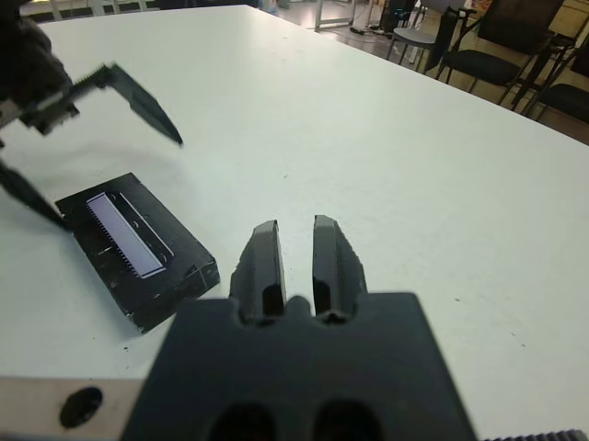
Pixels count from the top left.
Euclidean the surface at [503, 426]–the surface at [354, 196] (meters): 0.198
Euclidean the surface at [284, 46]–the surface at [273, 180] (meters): 0.473
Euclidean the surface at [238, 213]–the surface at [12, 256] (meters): 0.157
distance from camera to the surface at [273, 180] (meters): 0.270
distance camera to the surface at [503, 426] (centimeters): 14.5
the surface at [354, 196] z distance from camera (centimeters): 26.9
